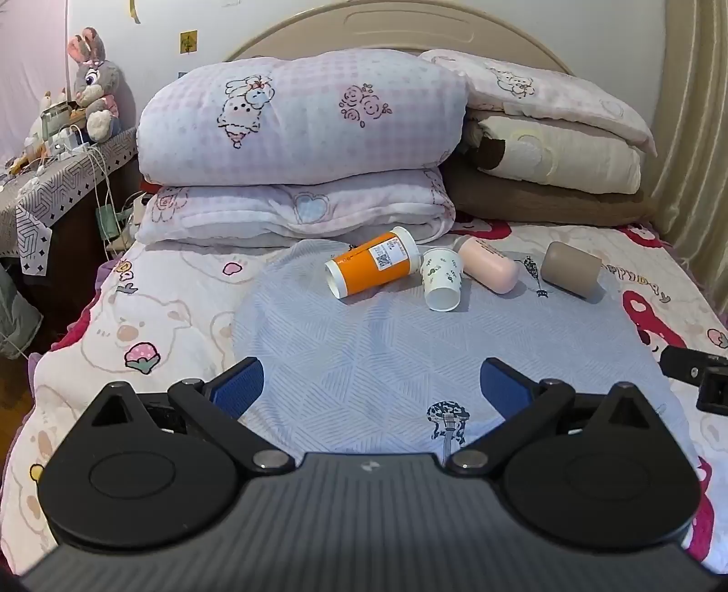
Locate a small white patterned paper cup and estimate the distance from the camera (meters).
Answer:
(442,279), 0.486 meters

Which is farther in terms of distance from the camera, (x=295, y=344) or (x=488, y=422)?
(x=295, y=344)

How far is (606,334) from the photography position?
0.46m

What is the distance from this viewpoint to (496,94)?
1.974ft

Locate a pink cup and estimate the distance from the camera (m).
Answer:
[489,267], 0.526 m

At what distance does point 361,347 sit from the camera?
0.45 metres

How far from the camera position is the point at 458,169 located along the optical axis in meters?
0.74

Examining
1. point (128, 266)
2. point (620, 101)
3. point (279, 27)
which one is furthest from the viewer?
point (279, 27)

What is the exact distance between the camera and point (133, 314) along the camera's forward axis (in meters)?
0.49

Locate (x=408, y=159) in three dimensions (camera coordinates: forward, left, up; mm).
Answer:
(584, -75, 220)

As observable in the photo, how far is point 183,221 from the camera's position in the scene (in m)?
0.57

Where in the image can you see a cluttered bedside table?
(59,160)

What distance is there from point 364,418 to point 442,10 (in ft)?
3.61

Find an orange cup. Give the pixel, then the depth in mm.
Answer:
[371,265], 504 mm

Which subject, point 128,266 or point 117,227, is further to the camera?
point 117,227

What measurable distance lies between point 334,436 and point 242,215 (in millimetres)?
430

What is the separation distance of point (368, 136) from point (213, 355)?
16.73 inches

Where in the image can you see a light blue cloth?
(373, 346)

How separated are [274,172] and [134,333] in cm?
37.1

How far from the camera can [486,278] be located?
533mm

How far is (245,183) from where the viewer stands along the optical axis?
58.4 cm

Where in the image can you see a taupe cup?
[571,270]

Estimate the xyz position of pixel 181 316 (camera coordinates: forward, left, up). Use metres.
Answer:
(0.499, 0.306, -0.058)
